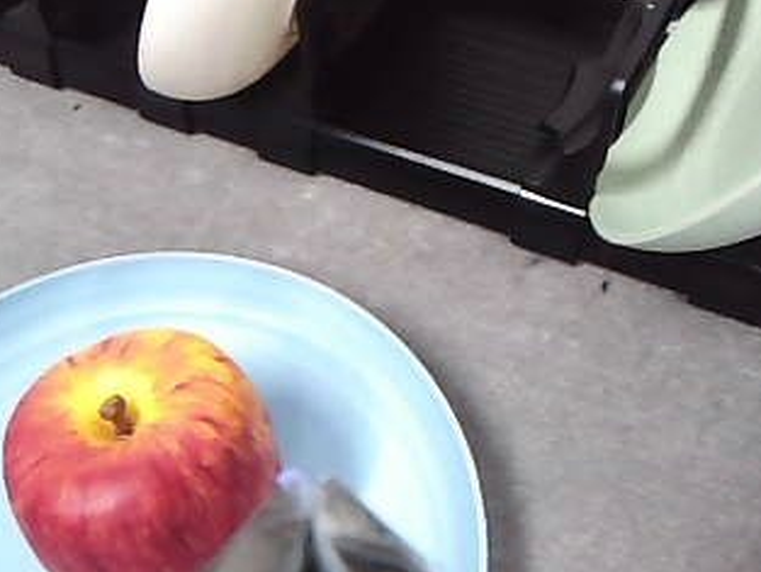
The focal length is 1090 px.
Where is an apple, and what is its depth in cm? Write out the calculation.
Pixel: (142, 451)
Edge pixels: (40, 557), (234, 363)
Span in the image = sqrt((234 - 40)^2 + (557 - 363)^2) = 274 px
Real span: about 6.6 cm
Depth = focal length * real span / span in the image = 1090 * 6.6 / 274 = 26.3 cm
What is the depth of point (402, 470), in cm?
31.9
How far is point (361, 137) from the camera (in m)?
0.38
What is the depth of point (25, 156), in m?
0.42
